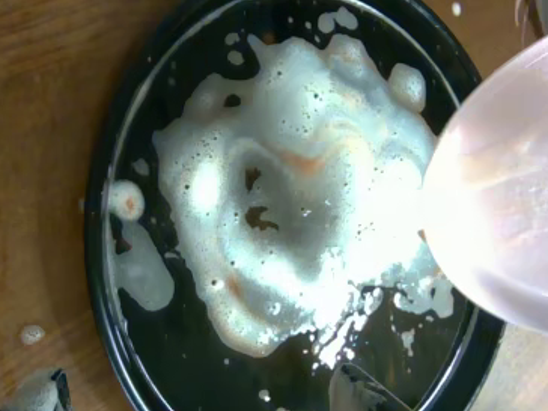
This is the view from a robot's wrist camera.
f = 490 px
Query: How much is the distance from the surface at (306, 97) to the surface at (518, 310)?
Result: Around 18.5 cm.
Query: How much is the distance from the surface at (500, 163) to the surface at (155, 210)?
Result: Around 18.5 cm.
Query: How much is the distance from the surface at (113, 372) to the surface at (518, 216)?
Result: Around 23.7 cm.
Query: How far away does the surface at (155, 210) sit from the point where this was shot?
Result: Around 27.4 cm.
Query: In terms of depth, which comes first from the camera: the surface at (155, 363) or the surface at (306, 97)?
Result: The surface at (155, 363).
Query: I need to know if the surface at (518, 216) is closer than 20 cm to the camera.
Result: Nope.
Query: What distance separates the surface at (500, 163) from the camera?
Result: Around 27.1 cm.
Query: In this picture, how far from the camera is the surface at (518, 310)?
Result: Around 30.4 cm.
